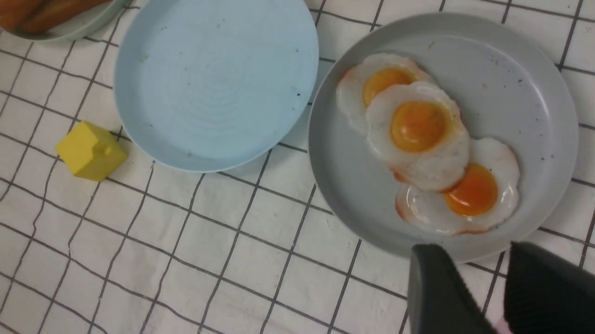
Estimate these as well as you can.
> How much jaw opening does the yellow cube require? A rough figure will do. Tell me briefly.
About 46 mm across.
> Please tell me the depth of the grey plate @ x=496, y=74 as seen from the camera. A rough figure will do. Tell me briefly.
Depth: 319 mm.
